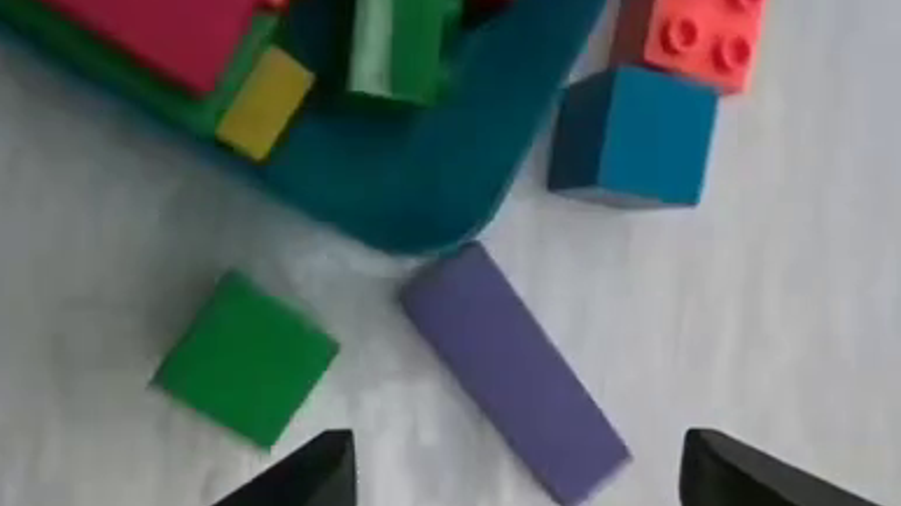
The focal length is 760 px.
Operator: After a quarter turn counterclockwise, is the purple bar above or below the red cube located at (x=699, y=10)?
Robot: below
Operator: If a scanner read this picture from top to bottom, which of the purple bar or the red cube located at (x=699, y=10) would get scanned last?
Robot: the purple bar
